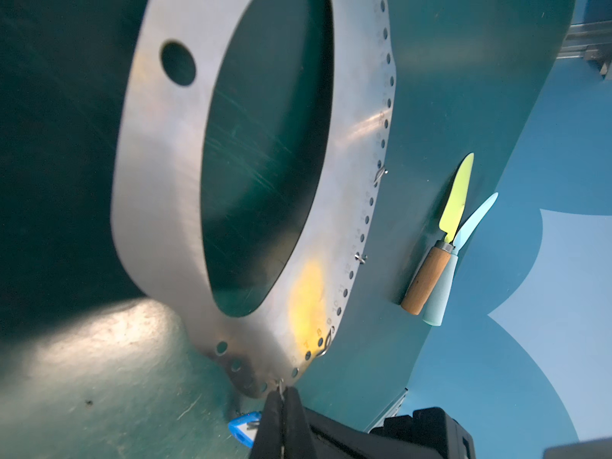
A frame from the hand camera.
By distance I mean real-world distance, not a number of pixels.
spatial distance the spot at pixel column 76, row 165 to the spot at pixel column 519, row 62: 43.8 centimetres
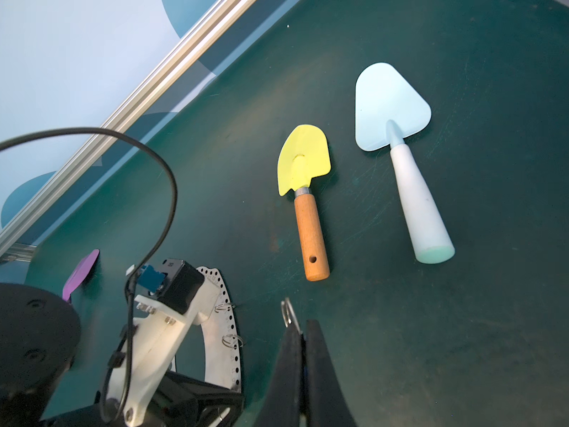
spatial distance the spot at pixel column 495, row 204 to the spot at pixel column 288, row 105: 26.8 centimetres
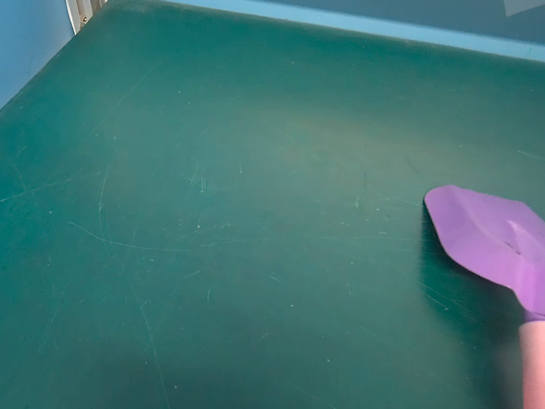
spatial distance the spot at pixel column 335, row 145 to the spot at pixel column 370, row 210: 5.9 centimetres
